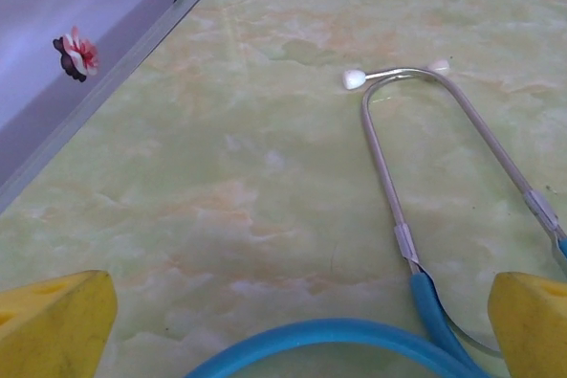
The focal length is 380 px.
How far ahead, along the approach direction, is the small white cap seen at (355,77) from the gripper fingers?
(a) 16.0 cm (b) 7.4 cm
a
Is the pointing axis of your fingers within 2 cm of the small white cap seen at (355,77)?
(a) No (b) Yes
a
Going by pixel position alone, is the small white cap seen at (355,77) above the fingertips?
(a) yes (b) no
a
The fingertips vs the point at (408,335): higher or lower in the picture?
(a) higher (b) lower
a
